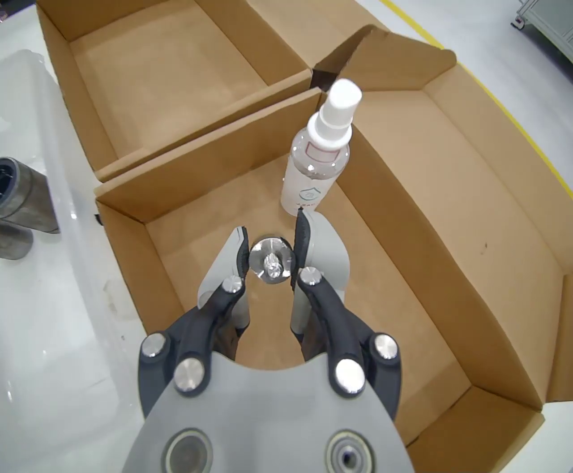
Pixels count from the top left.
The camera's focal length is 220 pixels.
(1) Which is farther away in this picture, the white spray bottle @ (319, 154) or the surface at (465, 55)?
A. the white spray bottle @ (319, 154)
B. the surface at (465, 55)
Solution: B
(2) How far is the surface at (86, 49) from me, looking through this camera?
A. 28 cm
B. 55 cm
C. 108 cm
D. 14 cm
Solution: A
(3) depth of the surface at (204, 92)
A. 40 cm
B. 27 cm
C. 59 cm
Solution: B
